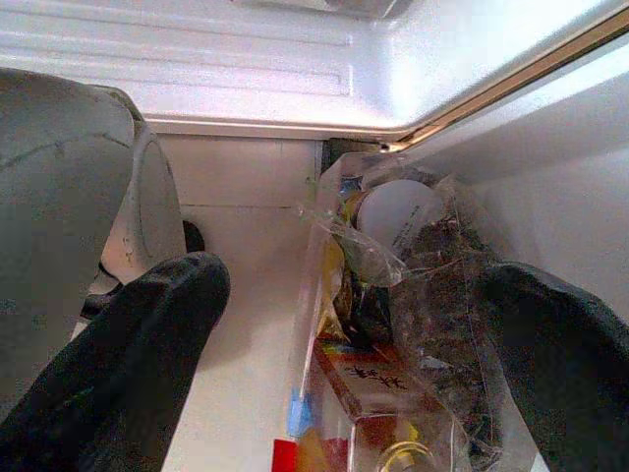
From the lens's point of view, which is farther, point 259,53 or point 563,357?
point 259,53

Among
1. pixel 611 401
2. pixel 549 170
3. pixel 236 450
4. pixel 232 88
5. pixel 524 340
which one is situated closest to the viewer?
pixel 611 401

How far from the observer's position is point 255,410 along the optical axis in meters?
0.52

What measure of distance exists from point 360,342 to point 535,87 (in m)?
0.20

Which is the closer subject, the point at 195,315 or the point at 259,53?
the point at 195,315

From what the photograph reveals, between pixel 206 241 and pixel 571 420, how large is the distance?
49.9cm

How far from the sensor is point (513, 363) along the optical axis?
0.288 ft

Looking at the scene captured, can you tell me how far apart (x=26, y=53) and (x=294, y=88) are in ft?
0.80

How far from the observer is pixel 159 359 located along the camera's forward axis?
0.07 metres

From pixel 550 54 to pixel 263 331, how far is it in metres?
0.43

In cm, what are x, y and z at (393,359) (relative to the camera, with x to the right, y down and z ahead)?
(5.7, 9.0, 27.5)

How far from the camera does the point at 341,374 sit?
26.2cm

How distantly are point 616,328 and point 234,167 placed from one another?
0.49m

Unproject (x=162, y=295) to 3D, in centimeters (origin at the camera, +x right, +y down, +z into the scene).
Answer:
(-2.7, 1.2, 7.1)

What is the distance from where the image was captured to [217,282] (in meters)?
0.10

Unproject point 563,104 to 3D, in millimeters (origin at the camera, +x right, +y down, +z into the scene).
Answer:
(125, -62, 194)

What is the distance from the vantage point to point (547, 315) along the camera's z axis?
0.07m

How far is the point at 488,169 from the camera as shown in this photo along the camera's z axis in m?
0.29

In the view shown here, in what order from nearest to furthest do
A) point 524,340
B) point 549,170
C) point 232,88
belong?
1. point 524,340
2. point 549,170
3. point 232,88

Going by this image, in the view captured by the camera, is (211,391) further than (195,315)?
Yes

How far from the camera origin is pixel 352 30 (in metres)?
0.42

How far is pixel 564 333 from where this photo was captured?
71 mm
